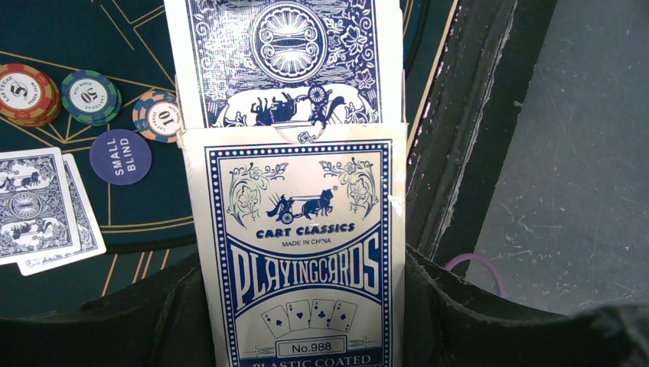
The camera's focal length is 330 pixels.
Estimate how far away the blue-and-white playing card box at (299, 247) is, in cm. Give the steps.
Physical size: about 6.2 cm
Opposite edges: (199, 250), (404, 244)
Size in the image = sqrt((404 - 199)^2 + (250 - 244)^2) = 205 px
Depth = focal length * physical size / size in the image = 330 * 6.2 / 205 = 10.0 cm
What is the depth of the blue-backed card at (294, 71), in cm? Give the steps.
Physical size: about 6.2 cm
Opposite edges: (177, 71), (400, 71)
Size in the image = 400 - 177 = 223 px
Depth = focal length * physical size / size in the image = 330 * 6.2 / 223 = 9.2 cm
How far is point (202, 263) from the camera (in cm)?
9.5
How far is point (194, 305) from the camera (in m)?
0.092
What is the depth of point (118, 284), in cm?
28.9
